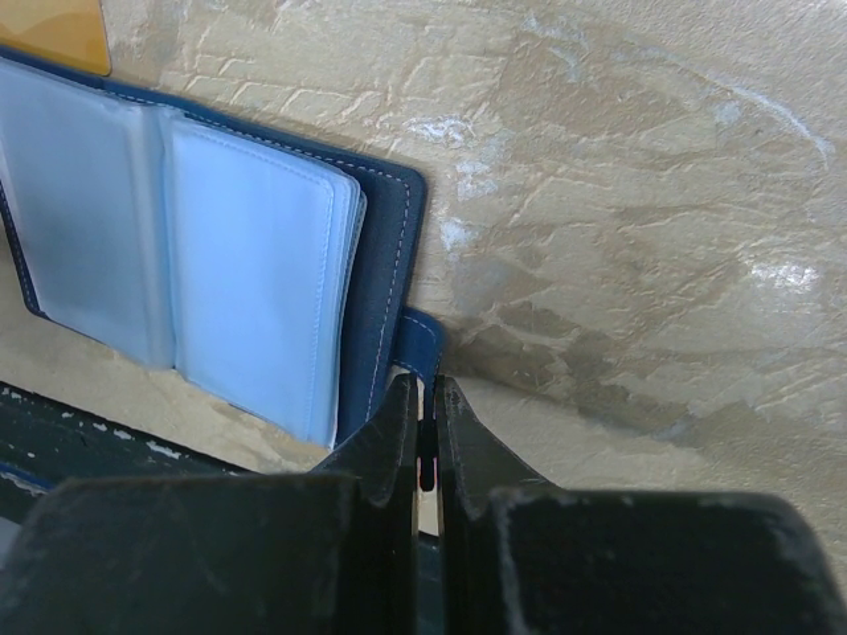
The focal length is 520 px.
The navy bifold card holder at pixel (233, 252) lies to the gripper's left.
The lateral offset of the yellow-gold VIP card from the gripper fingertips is 108 mm to the left.
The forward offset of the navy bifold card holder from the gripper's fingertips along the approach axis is 33 mm.
